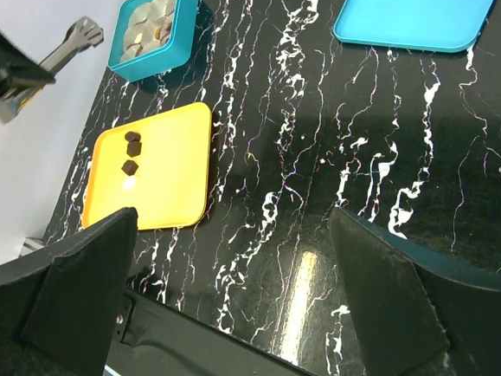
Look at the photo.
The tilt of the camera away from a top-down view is 33 deg.
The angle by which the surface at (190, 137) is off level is 1 deg.
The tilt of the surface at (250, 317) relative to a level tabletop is 0 deg.
